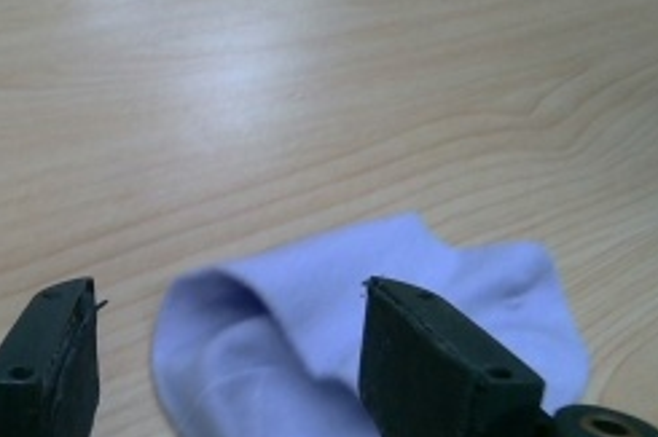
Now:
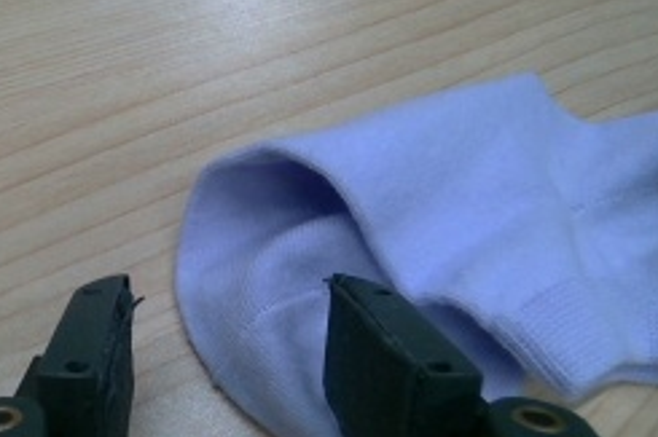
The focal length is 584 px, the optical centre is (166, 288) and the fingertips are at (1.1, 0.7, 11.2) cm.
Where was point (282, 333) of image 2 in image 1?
[226, 397]
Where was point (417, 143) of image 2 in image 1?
[323, 265]
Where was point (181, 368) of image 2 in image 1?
[150, 423]
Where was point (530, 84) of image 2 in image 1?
[409, 221]
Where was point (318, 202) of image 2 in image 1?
[250, 307]
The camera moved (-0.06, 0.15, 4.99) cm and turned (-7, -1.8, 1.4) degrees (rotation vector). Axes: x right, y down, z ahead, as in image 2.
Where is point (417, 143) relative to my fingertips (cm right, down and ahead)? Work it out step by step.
In image 1: (323, 265)
Lens distortion: small
Without the rotation = (323, 265) rotated by (7, 1.8, -1.4) degrees = (344, 188)
Disparity in x = 344 − 417 = -73 px
Pixels from centre = 344 − 166 = 178 px
Depth = (focal length × move right − pixels from centre × move ahead) / disparity = (584 × (-0.06) − 178 × 4.99) / (-73) = (-35.04 − 888.22) / (-73) = -923.26 / (-73) = 12.6 cm
Right of the camera = (x − centre x) × depth / focal length = (417 − 166) × 12.6 / 584 = 5.4 cm
Down from the camera = (y − centre y) × depth / focal length = (143 − 288) × 12.6 / 584 = -3.1 cm
From the fingertips = (right, down, depth) − fingertips = (5.4, -3.1, 12.6) − (1.1, 0.7, 11.2) = (4.3, -3.8, 1.4) cm
Is that point where the fingertips would close? no
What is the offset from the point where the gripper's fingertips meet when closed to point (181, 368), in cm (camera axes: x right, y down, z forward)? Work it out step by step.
In image 1: (150, 423)
Lens distortion: small
Without the rotation = (150, 423) rotated by (7, 1.8, -1.4) degrees = (171, 350)
Disparity in y = 350 − 368 = -18 px
Pixels from centre = 350 − 288 = 62 px
Depth = (focal length × move down − pixels from centre × move ahead) / disparity = (584 × 0.15 − 62 × 4.99) / (-18) = (87.6 − 309.38) / (-18) = -221.78 / (-18) = 12.3 cm
Right of the camera = (x − centre x) × depth / focal length = (181 − 166) × 12.3 / 584 = 0.3 cm
Down from the camera = (y − centre y) × depth / focal length = (368 − 288) × 12.3 / 584 = 1.7 cm
From the fingertips = (right, down, depth) − fingertips = (0.3, 1.7, 12.3) − (1.1, 0.7, 11.2) = (-0.8, 1.0, 1.1) cm
Is that point where the fingertips would close? maybe
